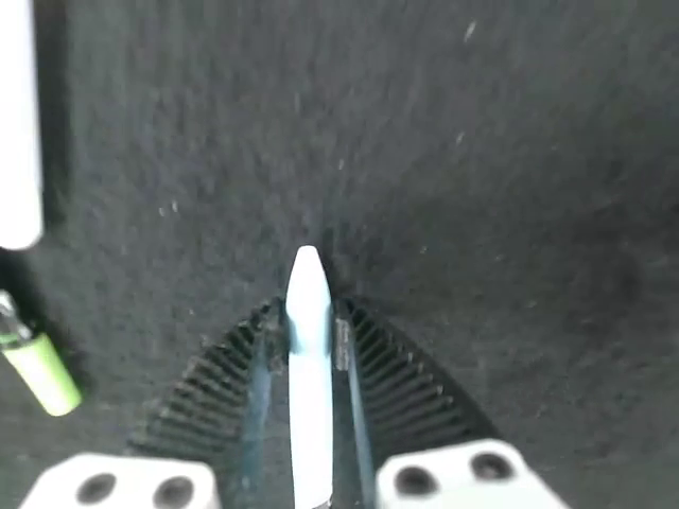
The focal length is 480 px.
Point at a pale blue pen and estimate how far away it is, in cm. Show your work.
Location: (310, 360)
Endpoints: (288, 377), (331, 376)
Size in the image = √((331 − 288)² + (377 − 376)²) = 43 px
True size ≈ 1.2 cm
Depth = focal length × true size ÷ size in the image = 480 × 1.2 ÷ 43 = 13.4 cm
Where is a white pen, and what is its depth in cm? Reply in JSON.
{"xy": [17, 127], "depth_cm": 10.6}
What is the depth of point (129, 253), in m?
0.127
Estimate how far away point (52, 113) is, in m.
0.111
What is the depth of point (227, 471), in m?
0.080
